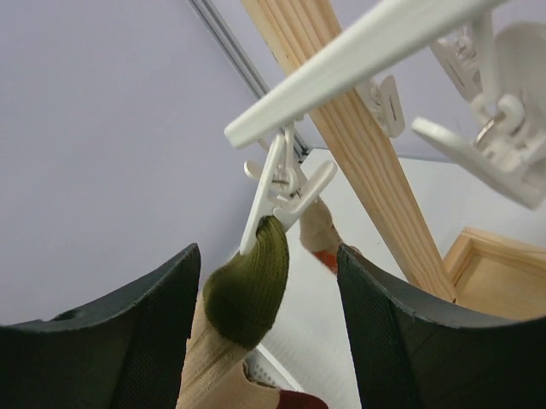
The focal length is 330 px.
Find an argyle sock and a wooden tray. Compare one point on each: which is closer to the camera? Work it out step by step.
Argyle sock: pixel (240, 298), depth ≈ 13.6 cm
Wooden tray: pixel (497, 272), depth ≈ 46.4 cm
Compare the depths: 13.6 < 46.4
Closer: argyle sock
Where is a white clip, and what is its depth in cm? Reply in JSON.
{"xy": [279, 176], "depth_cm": 14.8}
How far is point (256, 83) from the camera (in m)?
0.821
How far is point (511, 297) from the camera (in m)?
0.437
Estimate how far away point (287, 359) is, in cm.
56.3
